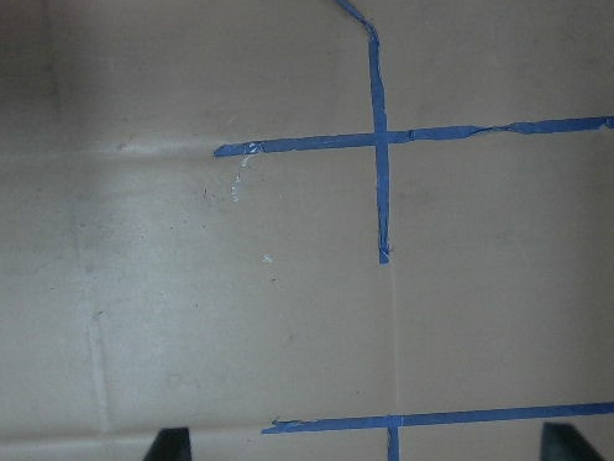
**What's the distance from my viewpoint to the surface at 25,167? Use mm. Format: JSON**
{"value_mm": 467}

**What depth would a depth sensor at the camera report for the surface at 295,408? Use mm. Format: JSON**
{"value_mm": 492}

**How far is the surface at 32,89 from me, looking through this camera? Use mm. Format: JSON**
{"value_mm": 458}

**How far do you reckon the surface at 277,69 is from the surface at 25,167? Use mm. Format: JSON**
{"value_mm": 217}

